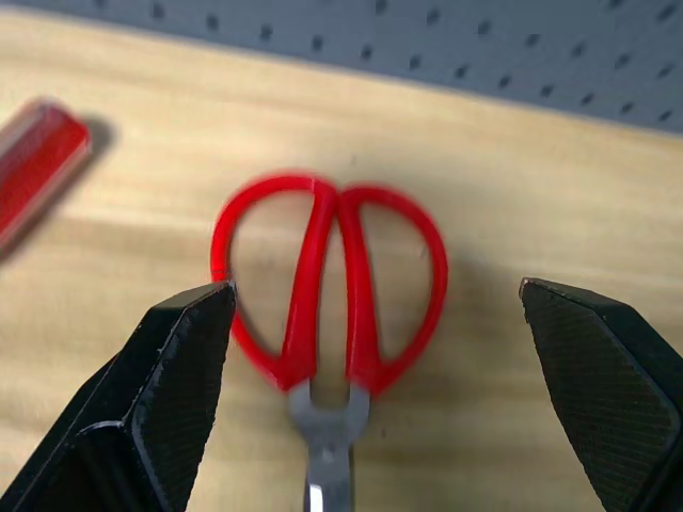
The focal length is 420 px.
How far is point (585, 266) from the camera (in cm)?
18.7
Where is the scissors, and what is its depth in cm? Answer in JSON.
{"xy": [331, 432], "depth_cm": 13.6}
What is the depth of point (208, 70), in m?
0.196
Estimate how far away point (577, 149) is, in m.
0.224
